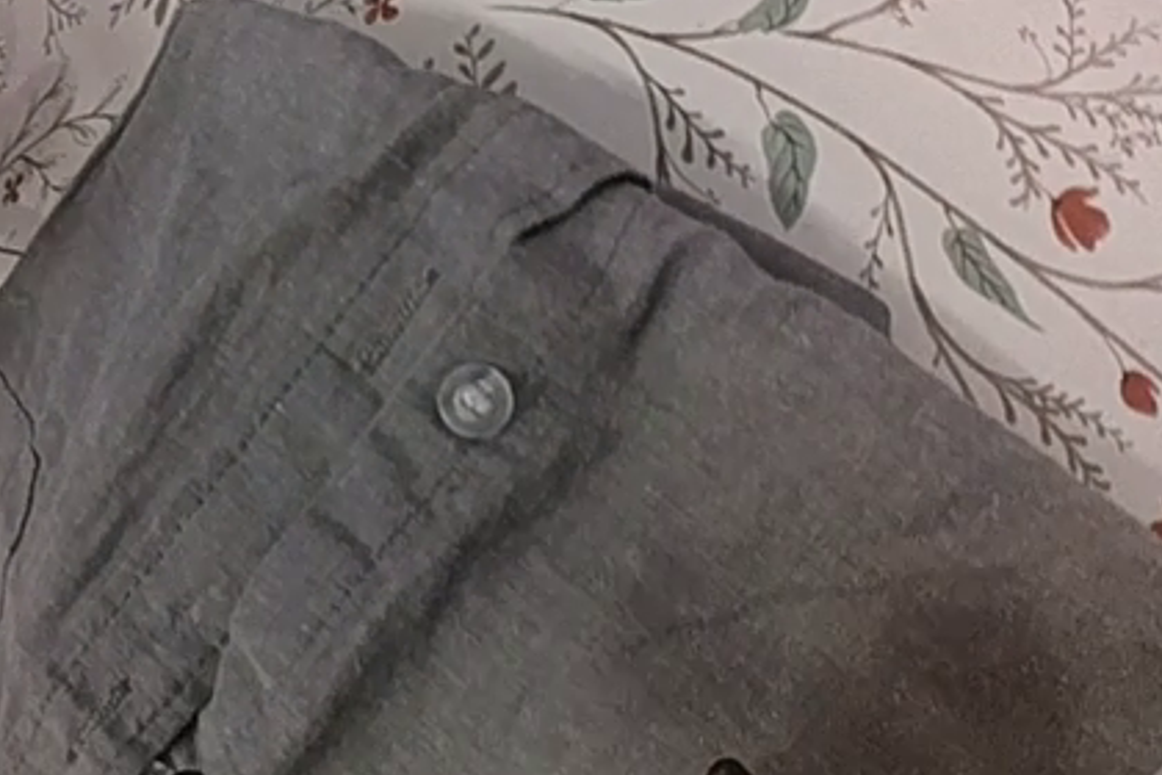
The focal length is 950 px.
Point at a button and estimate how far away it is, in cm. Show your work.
Position in the image: (477, 402)
Edge pixels: (438, 401), (513, 401)
Span in the image = 513 − 438 = 75 px
True span ≈ 1.2 cm
Depth = focal length × true span ÷ span in the image = 950 × 1.2 ÷ 75 = 15.2 cm
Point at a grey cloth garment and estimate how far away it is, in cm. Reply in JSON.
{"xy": [466, 665], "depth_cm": 14.3}
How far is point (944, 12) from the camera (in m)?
0.155
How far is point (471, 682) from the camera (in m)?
0.142
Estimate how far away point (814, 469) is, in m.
0.126
